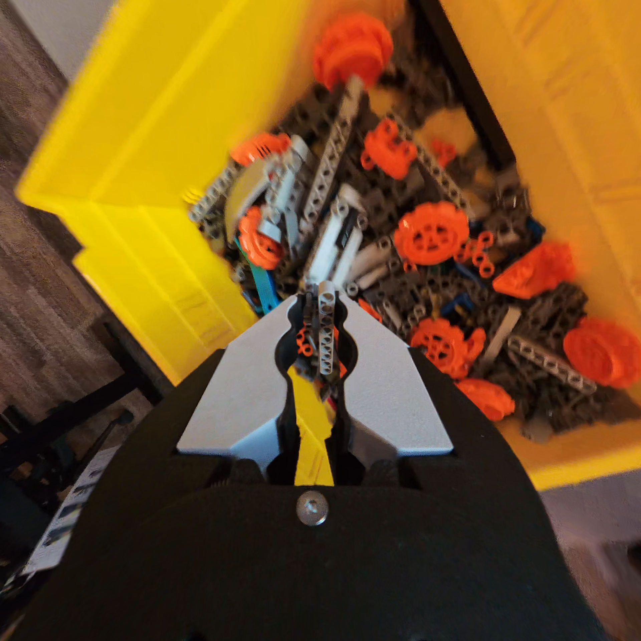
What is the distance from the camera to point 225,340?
0.17 meters

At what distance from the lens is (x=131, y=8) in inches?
3.41

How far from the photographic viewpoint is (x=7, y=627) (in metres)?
0.83

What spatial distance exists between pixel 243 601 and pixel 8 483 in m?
1.56

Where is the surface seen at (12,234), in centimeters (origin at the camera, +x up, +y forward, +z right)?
(37.5, 117.8, -134.7)

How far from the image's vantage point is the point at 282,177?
154mm

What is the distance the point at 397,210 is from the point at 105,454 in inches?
54.34

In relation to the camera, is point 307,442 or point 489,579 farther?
point 307,442

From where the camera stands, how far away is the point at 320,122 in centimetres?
15.5

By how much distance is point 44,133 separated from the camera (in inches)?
38.78

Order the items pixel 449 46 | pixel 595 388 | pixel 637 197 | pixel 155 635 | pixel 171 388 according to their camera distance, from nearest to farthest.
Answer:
pixel 155 635, pixel 637 197, pixel 449 46, pixel 595 388, pixel 171 388

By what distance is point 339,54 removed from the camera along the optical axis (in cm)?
13.0

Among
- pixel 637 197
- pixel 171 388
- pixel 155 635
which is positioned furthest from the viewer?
pixel 171 388

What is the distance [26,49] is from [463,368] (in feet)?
5.25

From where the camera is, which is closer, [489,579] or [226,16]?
[489,579]

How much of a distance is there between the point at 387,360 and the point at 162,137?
0.495 feet

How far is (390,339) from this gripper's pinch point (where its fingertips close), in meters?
0.06

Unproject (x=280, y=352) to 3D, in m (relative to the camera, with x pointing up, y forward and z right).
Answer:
(-0.011, 0.097, -0.014)

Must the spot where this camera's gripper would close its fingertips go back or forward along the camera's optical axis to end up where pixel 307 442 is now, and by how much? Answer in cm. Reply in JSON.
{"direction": "forward", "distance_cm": 3.6}

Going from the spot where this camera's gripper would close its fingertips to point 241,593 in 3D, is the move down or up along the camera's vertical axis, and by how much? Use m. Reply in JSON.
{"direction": "down", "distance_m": 0.056}

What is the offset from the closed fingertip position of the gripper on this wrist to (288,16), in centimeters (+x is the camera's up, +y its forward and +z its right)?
(11.6, -3.8, -1.3)

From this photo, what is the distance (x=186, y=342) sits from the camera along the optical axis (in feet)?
0.49

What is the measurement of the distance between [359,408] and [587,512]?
28.7cm

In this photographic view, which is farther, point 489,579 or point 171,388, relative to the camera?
point 171,388

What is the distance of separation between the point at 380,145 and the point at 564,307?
0.458 ft

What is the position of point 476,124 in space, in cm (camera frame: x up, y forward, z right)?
(10.5, 14.3, 8.3)

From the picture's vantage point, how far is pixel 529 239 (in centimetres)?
16.1
